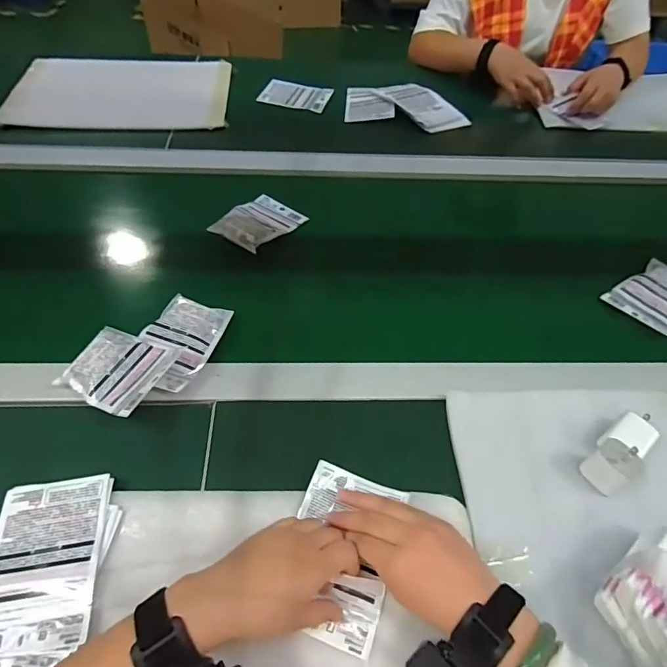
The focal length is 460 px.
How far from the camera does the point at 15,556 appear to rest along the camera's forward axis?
0.409 metres

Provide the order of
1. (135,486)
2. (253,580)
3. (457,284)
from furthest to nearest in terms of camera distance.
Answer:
(457,284)
(135,486)
(253,580)

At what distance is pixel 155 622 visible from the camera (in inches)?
12.06

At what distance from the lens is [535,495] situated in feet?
1.685

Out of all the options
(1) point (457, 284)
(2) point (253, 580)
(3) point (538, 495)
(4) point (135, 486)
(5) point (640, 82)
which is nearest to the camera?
(2) point (253, 580)

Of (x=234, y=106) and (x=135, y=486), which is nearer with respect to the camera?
(x=135, y=486)

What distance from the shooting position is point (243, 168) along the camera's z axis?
0.860 metres

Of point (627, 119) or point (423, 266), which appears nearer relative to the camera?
point (423, 266)

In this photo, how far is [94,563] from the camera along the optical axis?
15.94 inches

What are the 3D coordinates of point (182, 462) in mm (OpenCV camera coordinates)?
(-157, 134, 478)

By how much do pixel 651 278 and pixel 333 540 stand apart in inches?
22.90

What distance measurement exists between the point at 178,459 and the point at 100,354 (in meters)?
0.152

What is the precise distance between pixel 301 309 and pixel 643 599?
65.6 cm

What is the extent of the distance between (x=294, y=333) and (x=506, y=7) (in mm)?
882

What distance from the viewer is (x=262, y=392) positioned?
1.781 ft

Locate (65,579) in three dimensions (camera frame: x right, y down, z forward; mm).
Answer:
(-230, 211, 397)

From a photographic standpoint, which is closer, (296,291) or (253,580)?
(253,580)

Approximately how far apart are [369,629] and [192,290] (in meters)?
0.683

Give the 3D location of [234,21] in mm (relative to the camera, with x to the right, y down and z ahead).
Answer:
(-491, -1537, 2279)

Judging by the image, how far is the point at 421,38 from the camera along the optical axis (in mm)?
1057

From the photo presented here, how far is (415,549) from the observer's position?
0.369 meters

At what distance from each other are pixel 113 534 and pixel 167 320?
0.250 metres

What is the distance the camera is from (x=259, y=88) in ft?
3.168
